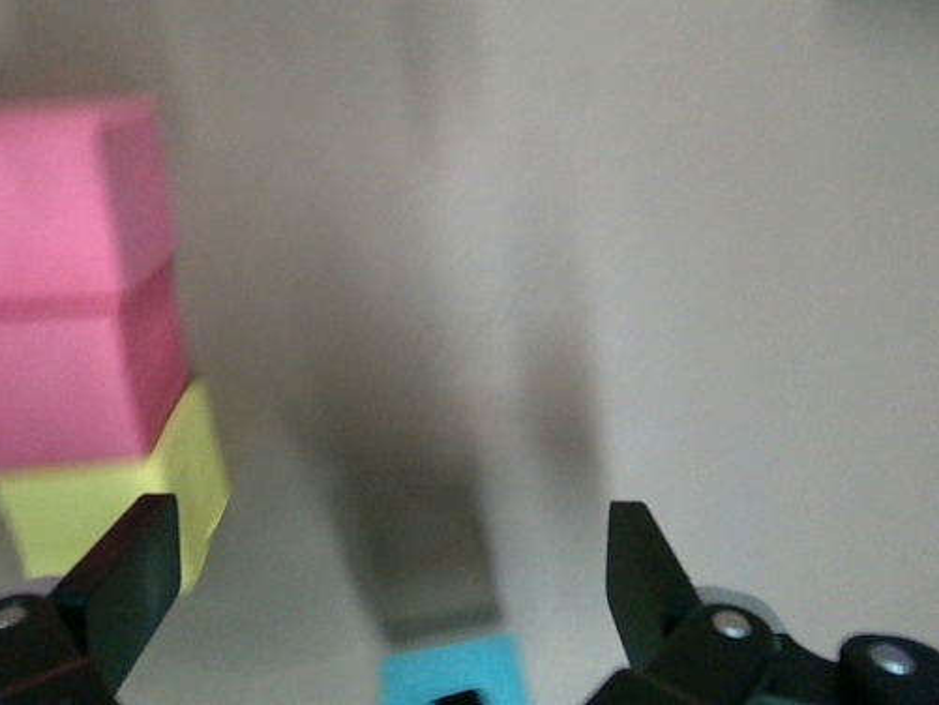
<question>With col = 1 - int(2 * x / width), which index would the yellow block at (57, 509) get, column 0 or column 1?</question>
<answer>column 1</answer>
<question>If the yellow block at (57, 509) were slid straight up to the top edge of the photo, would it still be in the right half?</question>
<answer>no</answer>
